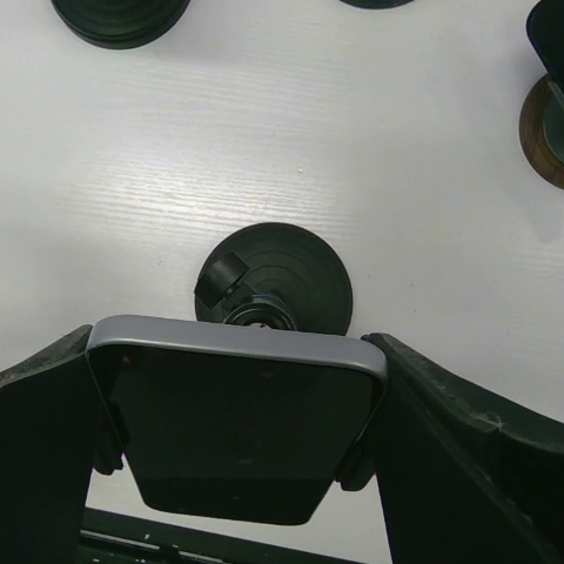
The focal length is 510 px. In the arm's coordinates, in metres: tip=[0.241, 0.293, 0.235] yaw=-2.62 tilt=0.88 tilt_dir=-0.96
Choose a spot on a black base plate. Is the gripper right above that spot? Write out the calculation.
Black base plate: pixel (297, 273)
Spot straight below the gripper: (235, 341)
Gap right in the picture ≈ 0.017 m
Gap up in the picture ≈ 0.024 m
Picture right, in the arm's axes = (cos(yaw), sin(yaw)) = (cos(-2.62), sin(-2.62)) = (-0.867, -0.498)
Picture up, in the arm's axes = (-sin(yaw), cos(yaw)) = (0.498, -0.867)
Move = gap right × picture right + gap up × picture up = 0.017 × (-0.867, -0.498) + 0.024 × (0.498, -0.867) = (-0.003, -0.029) m
Goal = tip + move = (0.241, 0.293) + (-0.003, -0.029) = (0.238, 0.264) m
Distance to move = √((-0.003)² + (-0.029)²) = 0.029 m
Lined up (within 0.02 m)? 0.029 ≥ 0.02, so no
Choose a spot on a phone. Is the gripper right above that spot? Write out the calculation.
Phone: pixel (242, 404)
Spot straight below the gripper: (235, 341)
Gap right in the picture ≈ 0.005 m
Gap up in the picture ≈ -0.012 m
Picture right, in the arm's axes = (cos(yaw), sin(yaw)) = (cos(-2.62), sin(-2.62)) = (-0.867, -0.498)
Picture up, in the arm's axes = (-sin(yaw), cos(yaw)) = (0.498, -0.867)
Move = gap right × picture right + gap up × picture up = 0.005 × (-0.867, -0.498) + (-0.012) × (0.498, -0.867) = (-0.010, 0.008) m
Goal = tip + move = (0.241, 0.293) + (-0.010, 0.008) = (0.231, 0.301) m
Distance to move = √((-0.010)² + 0.008²) = 0.013 m
Lined up (within 0.02 m)? 0.013 < 0.02, so yes
